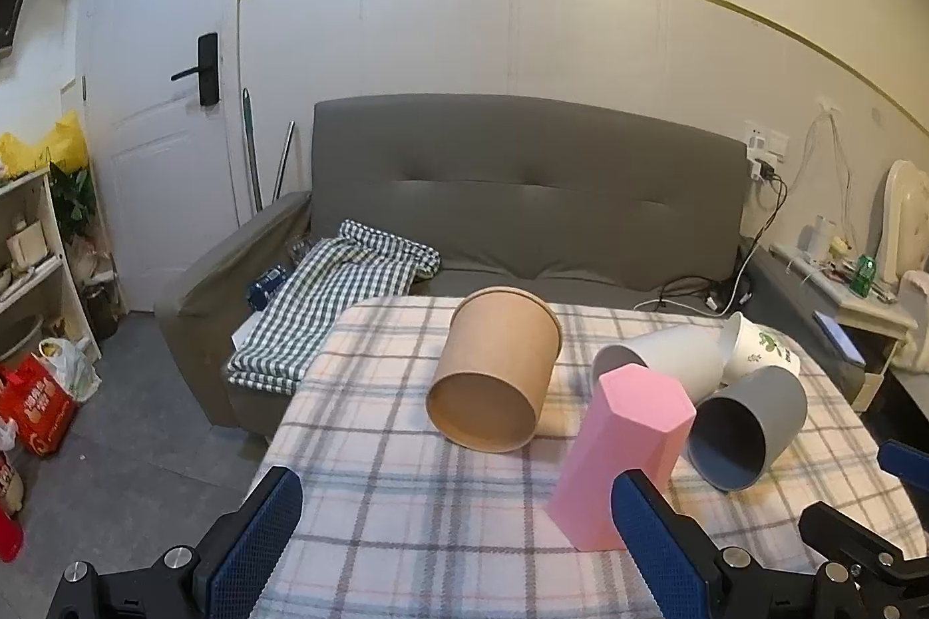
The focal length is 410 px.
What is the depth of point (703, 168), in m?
0.817
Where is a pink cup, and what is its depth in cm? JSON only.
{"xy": [638, 421], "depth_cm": 16.9}
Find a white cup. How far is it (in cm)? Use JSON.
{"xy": [683, 352], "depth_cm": 27.0}
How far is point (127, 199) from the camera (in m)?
1.154
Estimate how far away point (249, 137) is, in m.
0.893
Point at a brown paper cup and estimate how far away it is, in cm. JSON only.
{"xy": [502, 346], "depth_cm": 25.2}
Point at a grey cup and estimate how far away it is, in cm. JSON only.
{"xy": [742, 427], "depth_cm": 27.3}
